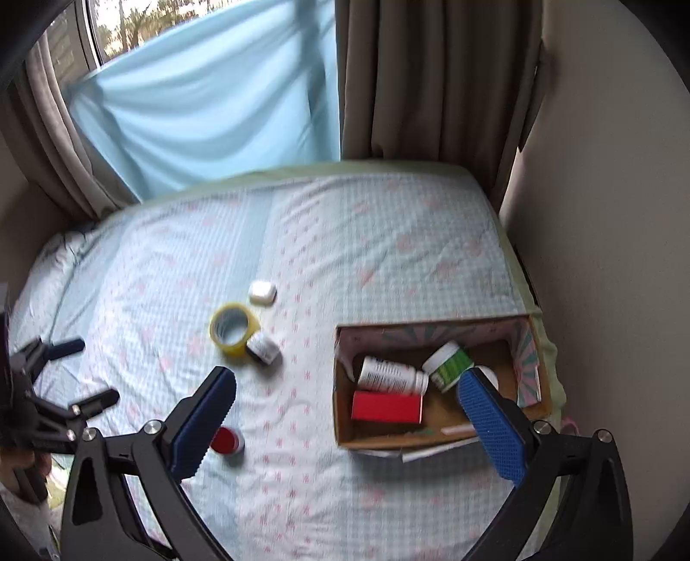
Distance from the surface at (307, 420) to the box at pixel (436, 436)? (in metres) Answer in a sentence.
The direct distance between the box at pixel (436, 436) and the surface at (307, 420) works out to 0.210 m.
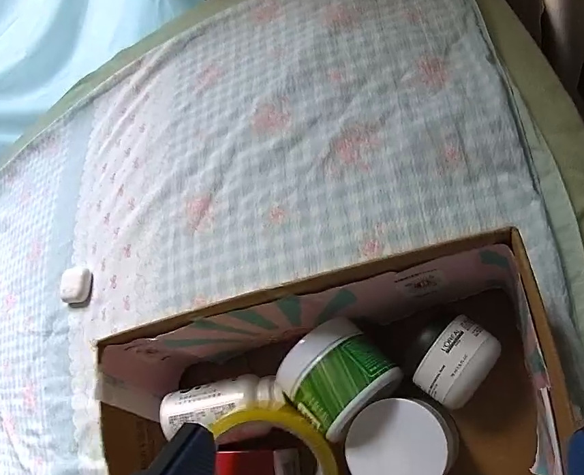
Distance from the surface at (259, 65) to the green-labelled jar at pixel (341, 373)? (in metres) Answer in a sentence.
The direct distance between the green-labelled jar at pixel (341, 373) and the surface at (259, 65) works out to 0.378 m.
